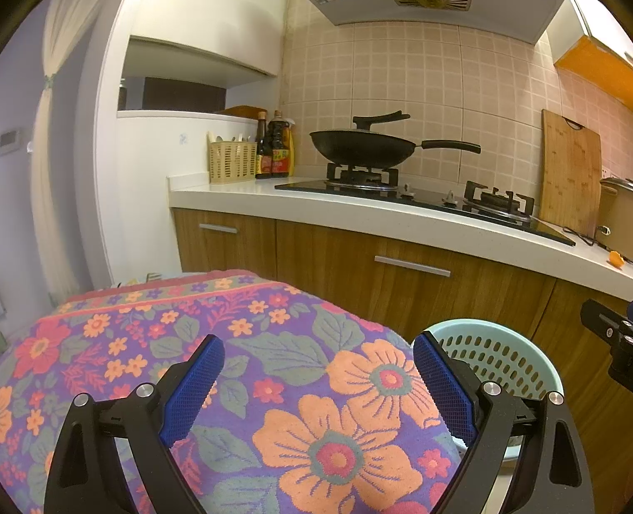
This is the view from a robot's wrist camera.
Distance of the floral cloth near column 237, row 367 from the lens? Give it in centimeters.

22.3cm

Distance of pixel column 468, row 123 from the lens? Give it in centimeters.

74.2cm

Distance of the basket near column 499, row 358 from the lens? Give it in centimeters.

35.4cm

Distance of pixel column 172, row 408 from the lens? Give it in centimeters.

6.1cm

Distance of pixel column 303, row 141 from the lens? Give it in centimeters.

105.4cm

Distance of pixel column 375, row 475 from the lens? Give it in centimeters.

12.5cm

